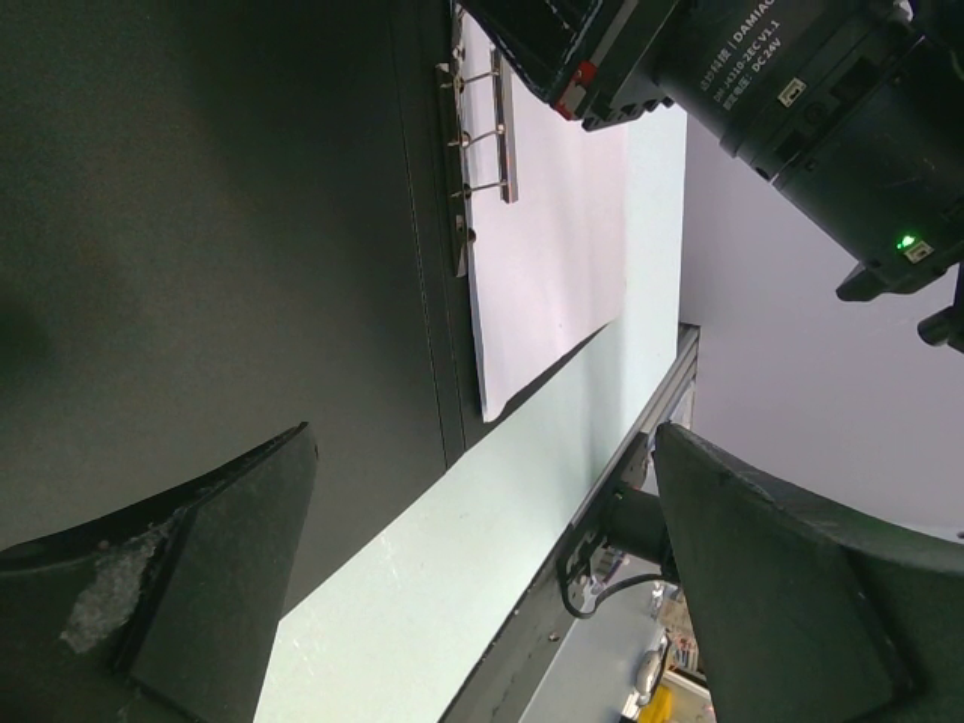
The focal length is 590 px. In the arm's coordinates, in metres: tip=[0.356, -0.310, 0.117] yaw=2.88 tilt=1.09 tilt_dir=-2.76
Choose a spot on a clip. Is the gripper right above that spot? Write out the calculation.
Clip: at (508, 151)
Where the gripper would land: (230, 367)
Error right in the image ≈ 0.181 m
Error up in the image ≈ 0.074 m
Image right, in the arm's axes = (cos(yaw), sin(yaw)) = (cos(2.88), sin(2.88)) = (-0.966, 0.259)
Image up, in the arm's axes = (-sin(yaw), cos(yaw)) = (-0.259, -0.966)
Move = error right × image right + error up × image up = 0.181 × (-0.966, 0.259) + 0.074 × (-0.259, -0.966) = (-0.194, -0.025) m
Goal = tip + move = (0.356, -0.310) + (-0.194, -0.025) = (0.162, -0.335) m
Length of the move = √((-0.194)² + (-0.025)²) = 0.196 m
Lined up (within 0.02 m)? 0.196 ≥ 0.02, so no
